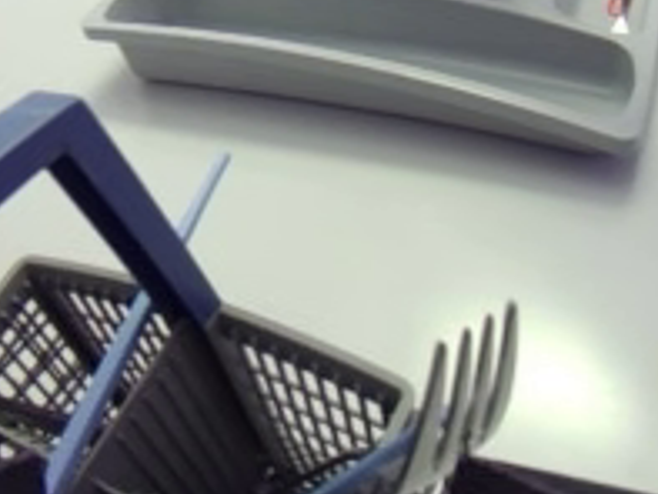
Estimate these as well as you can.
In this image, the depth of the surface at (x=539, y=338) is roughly 333mm.
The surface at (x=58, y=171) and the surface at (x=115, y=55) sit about 429mm from each other.
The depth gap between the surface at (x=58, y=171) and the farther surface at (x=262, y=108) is 314mm.
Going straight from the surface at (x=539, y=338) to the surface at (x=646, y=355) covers 50mm.
